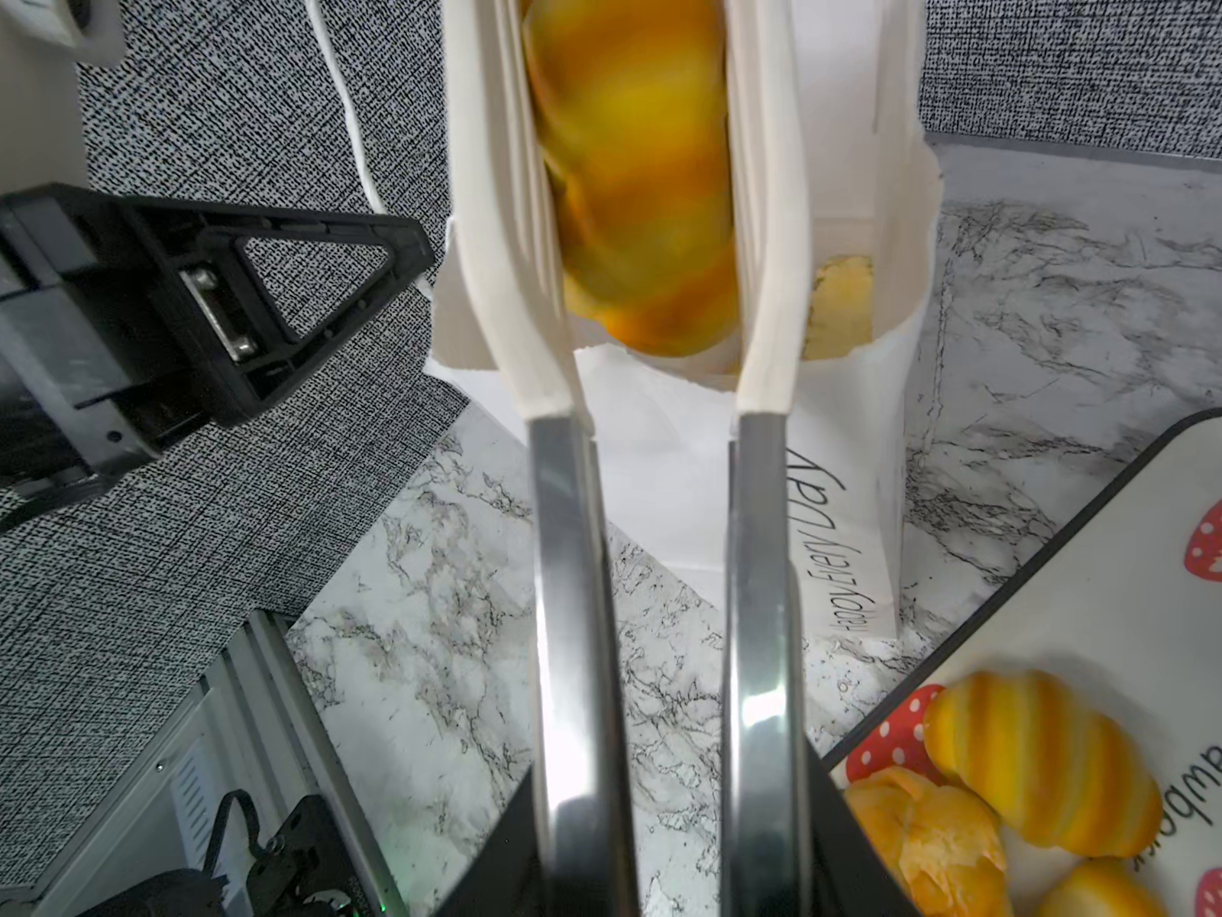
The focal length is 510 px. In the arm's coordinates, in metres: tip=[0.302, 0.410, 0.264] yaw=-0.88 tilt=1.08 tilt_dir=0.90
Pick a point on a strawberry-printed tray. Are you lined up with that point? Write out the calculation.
Strawberry-printed tray: pixel (1121, 556)
Where the gripper would land if it went straight down: (676, 733)
Offset right in the picture ≈ 0.169 m
Offset up in the picture ≈ 0.091 m
Picture right, in the arm's axes = (cos(yaw), sin(yaw)) = (cos(-0.88), sin(-0.88)) = (0.637, -0.771)
Picture up, in the arm's axes = (-sin(yaw), cos(yaw)) = (0.771, 0.637)
Move = offset right · picture right + offset up · picture up = 0.169 · (0.637, -0.771) + 0.091 · (0.771, 0.637) = (0.178, -0.072) m
Target = tip + move = (0.302, 0.410) + (0.178, -0.072) = (0.480, 0.338) m
Length of the move = √(0.178² + (-0.072)²) = 0.192 m
Lined up (within 0.02 m)? 0.192 ≥ 0.02, so no
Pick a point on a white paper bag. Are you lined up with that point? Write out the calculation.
White paper bag: pixel (686, 491)
Where the gripper would land if it went straight down: (676, 733)
Offset right in the picture ≈ -0.011 m
Offset up in the picture ≈ 0.068 m
Picture right, in the arm's axes = (cos(yaw), sin(yaw)) = (cos(-0.88), sin(-0.88)) = (0.637, -0.771)
Picture up, in the arm's axes = (-sin(yaw), cos(yaw)) = (0.771, 0.637)
Move = offset right · picture right + offset up · picture up = -0.011 · (0.637, -0.771) + 0.068 · (0.771, 0.637) = (0.045, 0.052) m
Target = tip + move = (0.302, 0.410) + (0.045, 0.052) = (0.347, 0.462) m
Length of the move = √(0.045² + 0.052²) = 0.069 m
Lined up (within 0.02 m)? 0.069 ≥ 0.02, so no
